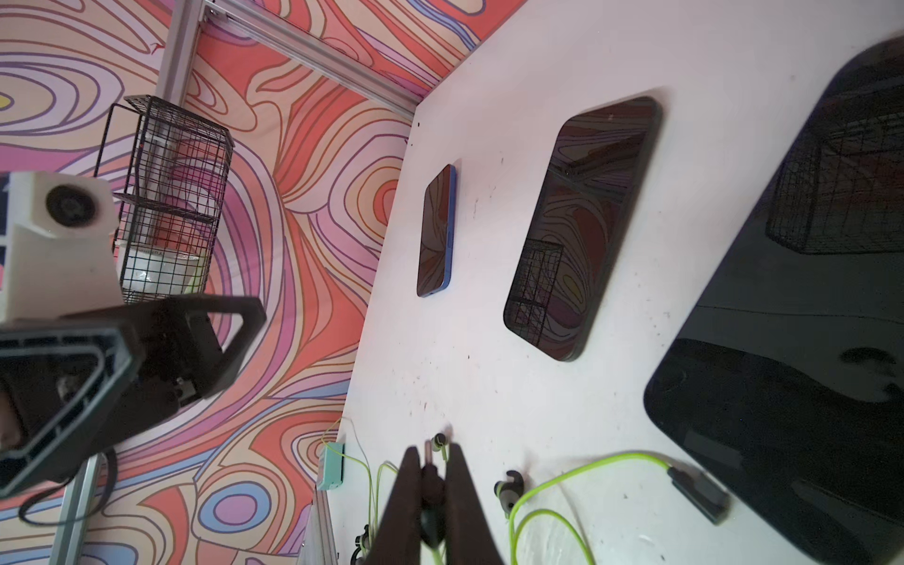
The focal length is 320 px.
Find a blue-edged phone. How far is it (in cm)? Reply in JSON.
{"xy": [434, 265], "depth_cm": 37.6}
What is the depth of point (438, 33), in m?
0.466
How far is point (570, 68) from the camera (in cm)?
25.1
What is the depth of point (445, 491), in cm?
7.4
